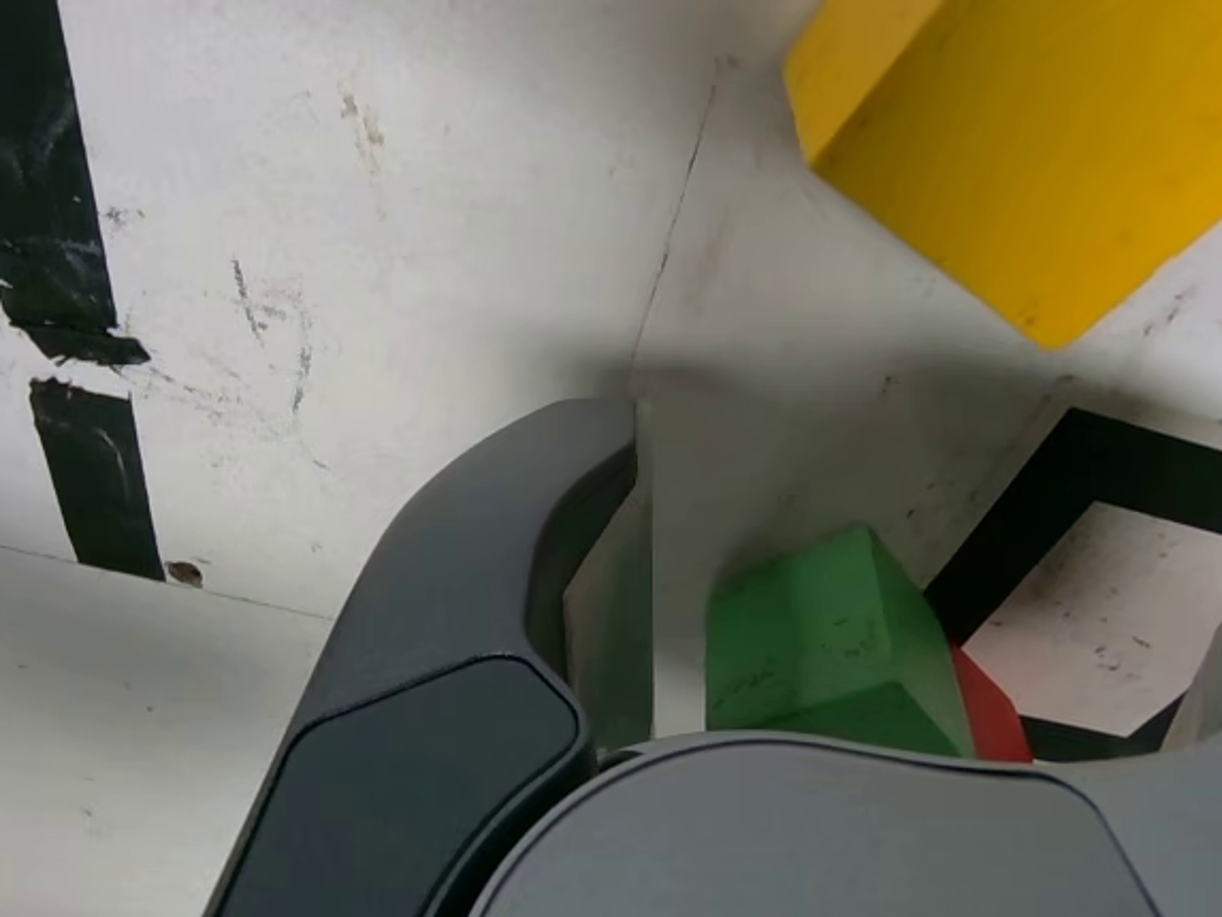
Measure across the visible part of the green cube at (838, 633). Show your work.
Physical size: about 5.1 cm
Edge pixels: (705, 621), (945, 643)
Apparent size = sqrt((945 - 705)^2 + (643 - 621)^2) = 241 px
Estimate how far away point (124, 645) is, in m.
0.217
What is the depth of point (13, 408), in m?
0.163
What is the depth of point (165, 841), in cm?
30.0
